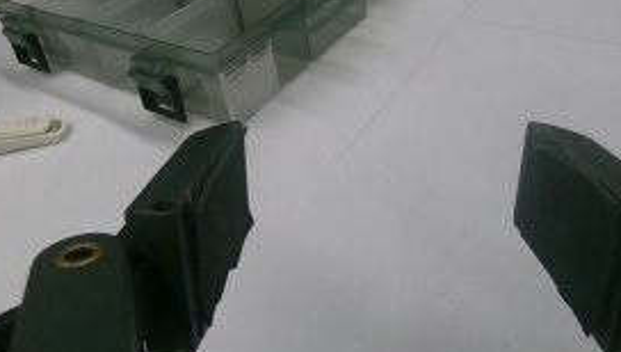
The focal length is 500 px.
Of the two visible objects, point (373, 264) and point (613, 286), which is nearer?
point (613, 286)

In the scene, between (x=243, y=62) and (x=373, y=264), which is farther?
(x=243, y=62)

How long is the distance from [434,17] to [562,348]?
207 mm

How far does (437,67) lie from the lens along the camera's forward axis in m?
0.250

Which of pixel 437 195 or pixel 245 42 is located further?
pixel 245 42

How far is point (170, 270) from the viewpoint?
0.242 feet

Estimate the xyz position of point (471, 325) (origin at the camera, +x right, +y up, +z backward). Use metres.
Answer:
(0.049, -0.045, -0.149)

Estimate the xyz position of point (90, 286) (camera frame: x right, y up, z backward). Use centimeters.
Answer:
(-2.7, -1.4, -6.5)

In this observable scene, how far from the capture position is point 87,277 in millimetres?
66

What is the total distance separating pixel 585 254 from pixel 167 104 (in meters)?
0.200

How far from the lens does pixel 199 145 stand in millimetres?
93

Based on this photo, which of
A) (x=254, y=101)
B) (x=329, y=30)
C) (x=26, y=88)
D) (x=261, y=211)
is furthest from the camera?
(x=26, y=88)

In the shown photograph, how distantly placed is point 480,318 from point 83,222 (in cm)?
15.7

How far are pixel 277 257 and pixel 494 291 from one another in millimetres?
74

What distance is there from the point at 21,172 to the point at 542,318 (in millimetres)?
228

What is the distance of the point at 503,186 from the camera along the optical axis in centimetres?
18.6

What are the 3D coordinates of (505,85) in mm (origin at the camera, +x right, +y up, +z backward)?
(94, 43, -230)

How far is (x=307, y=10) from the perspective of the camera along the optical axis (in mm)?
242

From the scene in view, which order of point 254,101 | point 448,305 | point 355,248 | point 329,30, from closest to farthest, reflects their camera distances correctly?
point 448,305
point 355,248
point 254,101
point 329,30

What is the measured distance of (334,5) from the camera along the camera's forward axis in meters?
0.263

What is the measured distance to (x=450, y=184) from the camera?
0.191m

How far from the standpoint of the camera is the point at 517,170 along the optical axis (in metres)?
0.191

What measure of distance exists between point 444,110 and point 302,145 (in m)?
0.067
